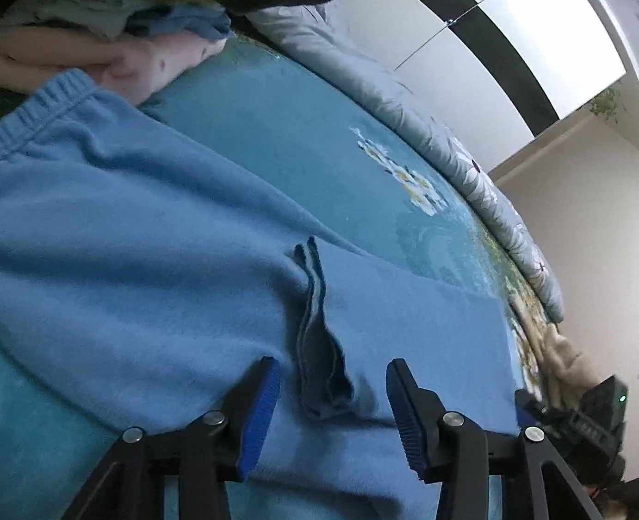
Operator: Hey, which is nearer the camera, point (280, 249) or point (453, 111)?
Robot: Point (280, 249).
Operator: Hey, which is nearer the camera, point (551, 390) or point (367, 268)?
Robot: Point (367, 268).
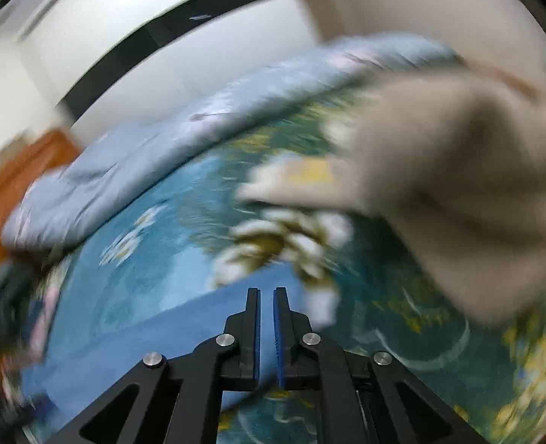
Operator: Hey, which is nearer the camera, point (163, 310) or point (164, 47)?
Robot: Point (163, 310).
Operator: Hey, which is nearer the camera, point (410, 272) or point (263, 189)?
Robot: Point (410, 272).
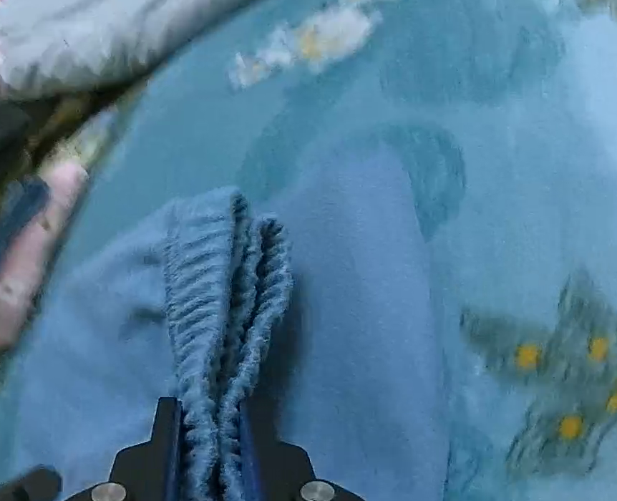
Operator: Hey, which is nearer the camera, point (185, 192) or point (312, 381)?
Robot: Point (312, 381).
Operator: Hey, which is nearer the camera, point (554, 421) or point (292, 339)?
Robot: Point (554, 421).
